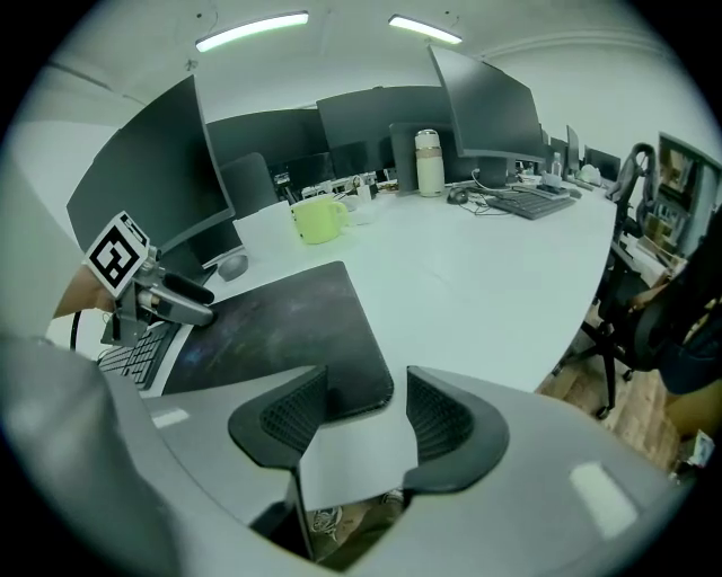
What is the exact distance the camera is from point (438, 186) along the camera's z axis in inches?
18.59

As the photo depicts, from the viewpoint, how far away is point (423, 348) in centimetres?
12.1

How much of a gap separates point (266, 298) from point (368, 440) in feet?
0.67

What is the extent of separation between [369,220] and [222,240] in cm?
47.8

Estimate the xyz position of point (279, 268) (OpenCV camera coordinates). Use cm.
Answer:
(-15.1, -3.0, 28.8)

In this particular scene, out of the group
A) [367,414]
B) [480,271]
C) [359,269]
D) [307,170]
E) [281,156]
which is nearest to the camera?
[367,414]

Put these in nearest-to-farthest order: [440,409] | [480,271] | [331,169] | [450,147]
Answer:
[440,409] < [480,271] < [450,147] < [331,169]

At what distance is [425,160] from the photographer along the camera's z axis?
17.06 inches

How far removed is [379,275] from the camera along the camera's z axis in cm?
20.7

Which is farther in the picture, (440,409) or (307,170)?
(307,170)

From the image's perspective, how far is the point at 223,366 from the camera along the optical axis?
13.2cm

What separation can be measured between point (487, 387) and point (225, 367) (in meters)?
0.21

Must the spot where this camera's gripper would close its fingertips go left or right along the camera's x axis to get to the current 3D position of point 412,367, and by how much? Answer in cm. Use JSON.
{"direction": "right", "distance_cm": 3.9}

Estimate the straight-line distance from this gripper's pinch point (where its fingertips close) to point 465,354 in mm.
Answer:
82

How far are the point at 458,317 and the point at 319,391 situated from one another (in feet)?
0.41

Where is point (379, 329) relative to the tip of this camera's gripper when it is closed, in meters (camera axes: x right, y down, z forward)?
(0.022, -0.014, 0.037)

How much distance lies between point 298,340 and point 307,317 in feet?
0.10

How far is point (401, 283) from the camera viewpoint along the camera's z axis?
0.19m

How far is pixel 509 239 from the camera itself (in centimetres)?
21.5

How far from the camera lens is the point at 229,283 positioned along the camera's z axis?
0.29 m

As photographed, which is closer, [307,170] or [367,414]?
[367,414]

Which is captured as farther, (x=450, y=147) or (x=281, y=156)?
(x=281, y=156)

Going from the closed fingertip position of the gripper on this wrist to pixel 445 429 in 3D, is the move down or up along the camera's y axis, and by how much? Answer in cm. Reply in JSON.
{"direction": "down", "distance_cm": 1.7}

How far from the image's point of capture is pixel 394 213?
406 millimetres

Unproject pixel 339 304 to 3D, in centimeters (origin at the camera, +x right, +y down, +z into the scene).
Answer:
(-2.5, 2.1, 17.5)

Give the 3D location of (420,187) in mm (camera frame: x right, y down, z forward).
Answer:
(192, -326, 507)

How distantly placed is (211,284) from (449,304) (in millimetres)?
462
